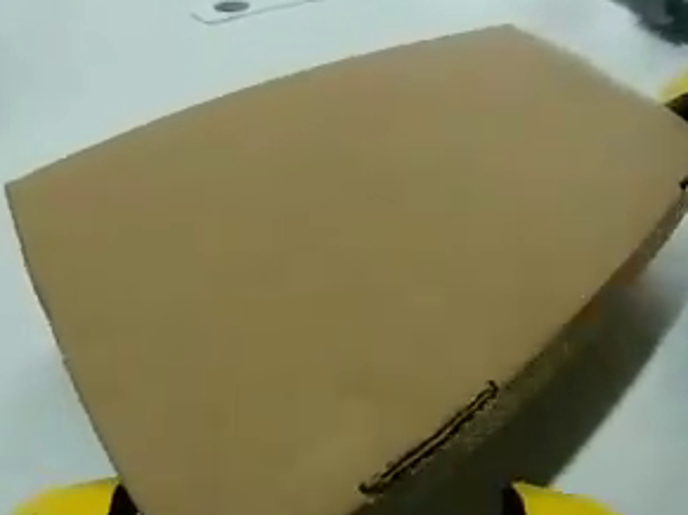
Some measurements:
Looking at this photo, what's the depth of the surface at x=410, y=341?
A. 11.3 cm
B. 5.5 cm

A

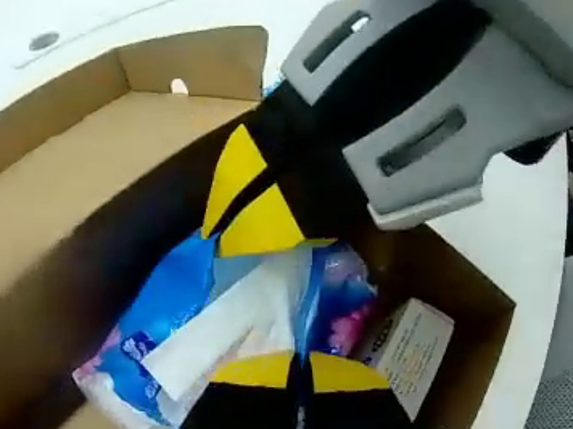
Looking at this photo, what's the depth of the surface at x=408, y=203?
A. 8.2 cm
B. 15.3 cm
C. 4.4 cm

A

